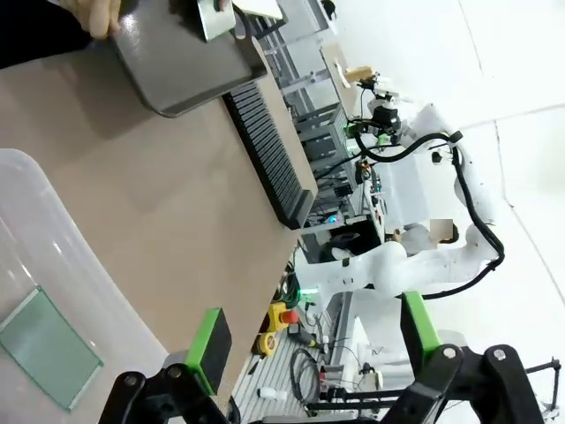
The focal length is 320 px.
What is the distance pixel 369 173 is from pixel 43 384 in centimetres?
287.4

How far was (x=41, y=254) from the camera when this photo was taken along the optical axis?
0.260m

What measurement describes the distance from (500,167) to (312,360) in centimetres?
428.9

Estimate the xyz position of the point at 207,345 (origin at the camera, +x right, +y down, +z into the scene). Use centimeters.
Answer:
(-2.8, 4.8, 11.1)

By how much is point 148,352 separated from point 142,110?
366 mm

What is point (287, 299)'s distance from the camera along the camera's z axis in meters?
0.998

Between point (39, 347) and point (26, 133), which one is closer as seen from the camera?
point (39, 347)

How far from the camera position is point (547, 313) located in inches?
89.01

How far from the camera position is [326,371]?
1178 mm

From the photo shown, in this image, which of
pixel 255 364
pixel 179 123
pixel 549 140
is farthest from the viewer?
pixel 549 140

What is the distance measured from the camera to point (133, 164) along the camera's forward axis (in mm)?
431

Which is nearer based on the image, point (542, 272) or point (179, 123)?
point (179, 123)

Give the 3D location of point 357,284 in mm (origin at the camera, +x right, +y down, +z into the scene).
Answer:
(253, 227, 1033)

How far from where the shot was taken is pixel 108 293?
0.253 meters

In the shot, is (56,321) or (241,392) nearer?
(56,321)

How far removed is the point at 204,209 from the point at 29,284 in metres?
0.342

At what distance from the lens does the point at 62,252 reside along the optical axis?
0.797 feet

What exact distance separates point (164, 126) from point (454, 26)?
4143mm

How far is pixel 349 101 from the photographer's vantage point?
2.552 metres

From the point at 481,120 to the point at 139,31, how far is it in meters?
4.456

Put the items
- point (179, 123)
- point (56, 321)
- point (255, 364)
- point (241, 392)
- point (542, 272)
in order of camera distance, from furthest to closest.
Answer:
point (542, 272) → point (255, 364) → point (241, 392) → point (179, 123) → point (56, 321)

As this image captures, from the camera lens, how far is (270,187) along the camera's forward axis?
786 mm

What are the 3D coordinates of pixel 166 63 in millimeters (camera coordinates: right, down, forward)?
(-186, -246, 451)
